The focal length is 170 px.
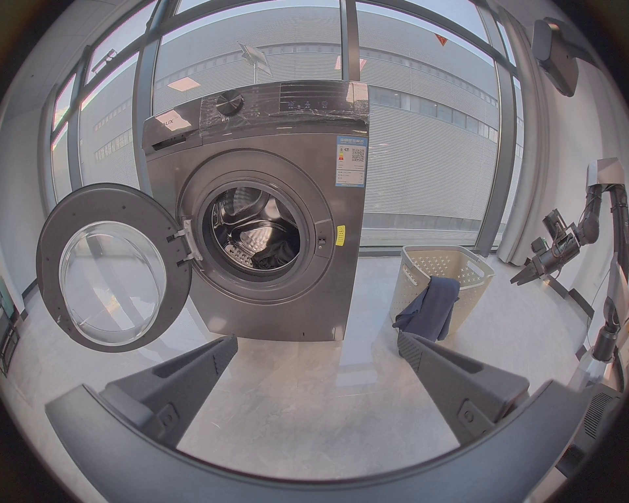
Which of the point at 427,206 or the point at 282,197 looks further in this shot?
the point at 427,206

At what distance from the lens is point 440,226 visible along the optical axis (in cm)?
128.3

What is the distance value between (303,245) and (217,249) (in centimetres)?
29.8

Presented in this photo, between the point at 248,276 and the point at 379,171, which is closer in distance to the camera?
the point at 248,276

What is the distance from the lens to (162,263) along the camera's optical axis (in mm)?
359

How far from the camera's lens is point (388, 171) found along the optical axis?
107.2cm

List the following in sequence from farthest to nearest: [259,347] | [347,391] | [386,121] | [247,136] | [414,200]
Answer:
[414,200] → [386,121] → [259,347] → [347,391] → [247,136]

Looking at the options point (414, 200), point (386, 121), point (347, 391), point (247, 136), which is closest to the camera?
point (247, 136)

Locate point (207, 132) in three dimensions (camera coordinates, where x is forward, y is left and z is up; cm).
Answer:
(29.5, 24.2, 26.6)

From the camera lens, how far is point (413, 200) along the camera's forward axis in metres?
1.17

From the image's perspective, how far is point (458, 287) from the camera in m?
0.43

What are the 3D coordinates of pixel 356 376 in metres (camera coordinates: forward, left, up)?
(0.523, -0.152, -0.458)

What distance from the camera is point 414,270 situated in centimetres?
53.6

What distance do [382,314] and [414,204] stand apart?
903 mm

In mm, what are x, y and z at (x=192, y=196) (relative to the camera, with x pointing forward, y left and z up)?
(380, 325, 143)

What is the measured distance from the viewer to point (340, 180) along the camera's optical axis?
361 millimetres

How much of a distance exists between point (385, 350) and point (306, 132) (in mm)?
786

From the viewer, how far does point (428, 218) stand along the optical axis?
1245 mm

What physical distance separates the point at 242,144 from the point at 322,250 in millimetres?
321

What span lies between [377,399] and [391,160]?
1317 millimetres

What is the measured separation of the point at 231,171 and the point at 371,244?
3.889 feet

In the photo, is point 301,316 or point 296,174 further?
point 301,316

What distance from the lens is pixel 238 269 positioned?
21.54 inches
